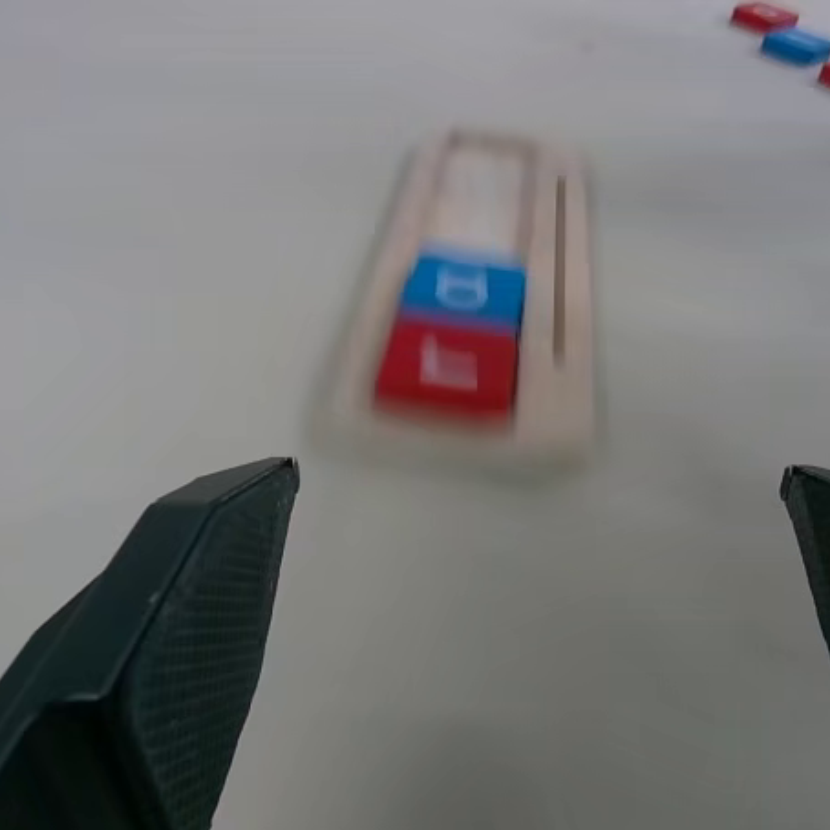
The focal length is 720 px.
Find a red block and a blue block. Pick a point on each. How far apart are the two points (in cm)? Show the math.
Red block: pixel (448, 370), depth ≈ 18.6 cm
Blue block: pixel (798, 46), depth ≈ 42.2 cm
Difference across the image ≈ 29.1 cm
Depth difference = 42.2 − 18.6 = 23.6 cm
Straight-line distance = √(difference across the image² + depth difference²) = √(29.1² + 23.6²) = 37.5 cm
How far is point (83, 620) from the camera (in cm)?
6.1
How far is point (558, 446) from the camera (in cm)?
18.2
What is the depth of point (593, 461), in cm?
17.9
